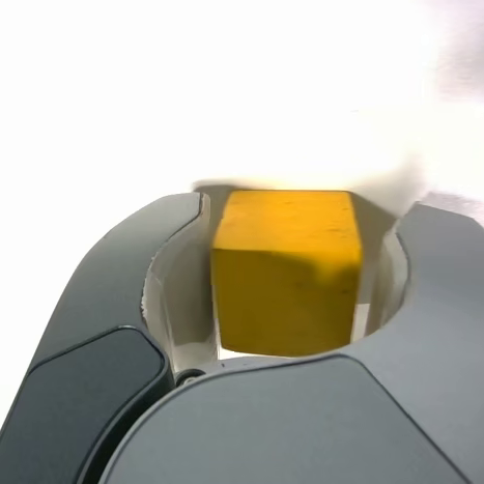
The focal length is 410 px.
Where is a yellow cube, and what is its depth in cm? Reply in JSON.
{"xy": [286, 251], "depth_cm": 10.5}
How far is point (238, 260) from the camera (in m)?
0.109
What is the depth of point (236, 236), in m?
0.113
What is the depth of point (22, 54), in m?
0.133
